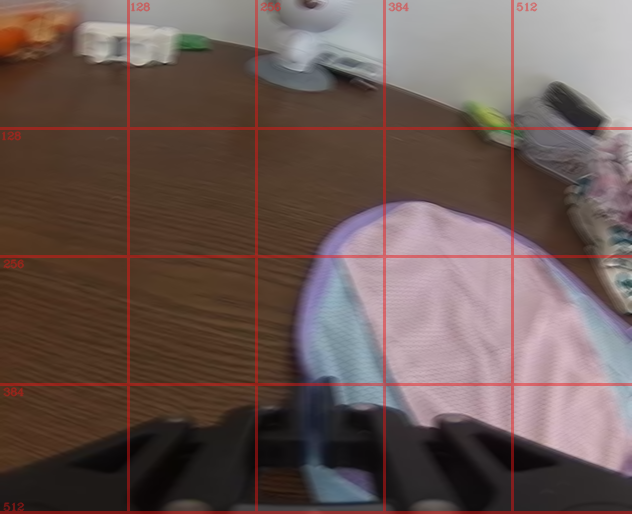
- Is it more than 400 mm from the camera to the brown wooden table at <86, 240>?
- No.
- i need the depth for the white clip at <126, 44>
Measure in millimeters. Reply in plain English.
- The range from the camera to the white clip at <126, 44> is 329 mm.
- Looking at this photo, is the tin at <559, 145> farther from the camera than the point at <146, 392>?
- Yes.
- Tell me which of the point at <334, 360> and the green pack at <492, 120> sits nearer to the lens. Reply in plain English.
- Of the point at <334, 360> and the green pack at <492, 120>, nearest the camera position is the point at <334, 360>.
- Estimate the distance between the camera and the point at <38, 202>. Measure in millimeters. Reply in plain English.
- From where the picture was taken, the point at <38, 202> is about 203 mm away.
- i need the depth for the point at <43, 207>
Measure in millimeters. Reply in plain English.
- The depth at the point at <43, 207> is 202 mm.
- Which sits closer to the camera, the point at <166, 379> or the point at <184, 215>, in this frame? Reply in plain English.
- The nearer to the camera, of the point at <166, 379> and the point at <184, 215>, is the point at <166, 379>.
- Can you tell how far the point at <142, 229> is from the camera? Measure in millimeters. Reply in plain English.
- Along the camera's viewing axis, the point at <142, 229> is 210 mm out.
